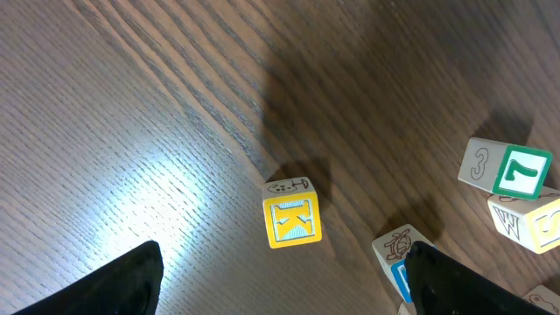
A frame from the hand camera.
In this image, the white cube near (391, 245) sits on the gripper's right.
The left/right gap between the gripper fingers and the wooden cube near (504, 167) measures 5.0 inches to the right.
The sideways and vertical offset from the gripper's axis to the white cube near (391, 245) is 2.8 inches to the right and 2.3 inches down.
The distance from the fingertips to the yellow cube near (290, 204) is 2.4 inches.
